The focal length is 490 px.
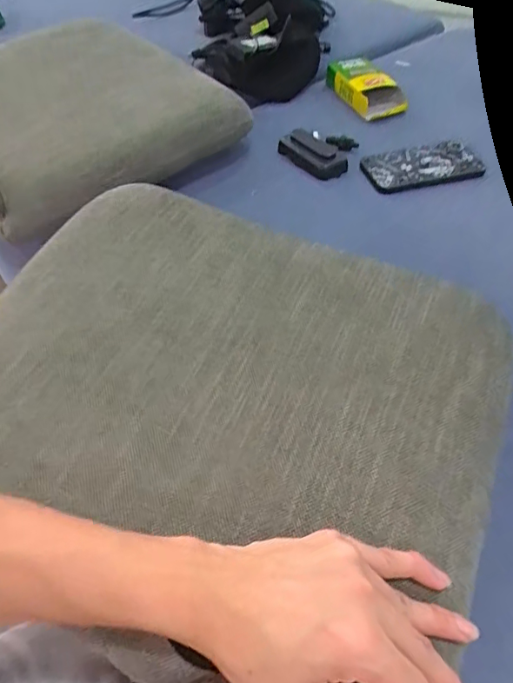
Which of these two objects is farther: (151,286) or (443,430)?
(151,286)

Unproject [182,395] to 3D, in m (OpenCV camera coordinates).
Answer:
(-0.057, 0.042, 0.374)

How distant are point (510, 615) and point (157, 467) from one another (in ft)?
0.88

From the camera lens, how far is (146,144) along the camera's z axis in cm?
58.8

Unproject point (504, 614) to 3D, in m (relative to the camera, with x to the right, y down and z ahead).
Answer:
(0.174, 0.191, 0.341)

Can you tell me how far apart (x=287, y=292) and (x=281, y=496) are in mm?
181

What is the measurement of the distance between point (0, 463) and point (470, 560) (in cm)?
32.5

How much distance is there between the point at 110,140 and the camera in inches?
22.82

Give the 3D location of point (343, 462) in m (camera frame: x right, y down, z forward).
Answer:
(0.062, 0.087, 0.348)

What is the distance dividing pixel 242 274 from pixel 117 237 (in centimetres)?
12.1

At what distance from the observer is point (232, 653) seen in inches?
9.94

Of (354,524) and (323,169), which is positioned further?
(323,169)

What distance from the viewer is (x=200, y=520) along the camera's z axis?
0.33 m

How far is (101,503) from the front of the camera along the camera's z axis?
0.33 m

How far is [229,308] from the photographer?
425mm

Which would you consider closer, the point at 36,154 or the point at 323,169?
the point at 36,154

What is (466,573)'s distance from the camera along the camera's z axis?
317 millimetres

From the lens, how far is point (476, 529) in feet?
1.09

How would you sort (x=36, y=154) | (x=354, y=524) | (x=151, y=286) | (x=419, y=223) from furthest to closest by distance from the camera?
(x=419, y=223), (x=36, y=154), (x=151, y=286), (x=354, y=524)

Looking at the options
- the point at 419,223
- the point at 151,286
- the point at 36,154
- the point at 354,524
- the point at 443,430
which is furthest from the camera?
the point at 419,223

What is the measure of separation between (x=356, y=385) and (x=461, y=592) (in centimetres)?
15.4

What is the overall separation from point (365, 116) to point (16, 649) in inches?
31.47

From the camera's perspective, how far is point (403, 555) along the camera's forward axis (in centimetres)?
30.9
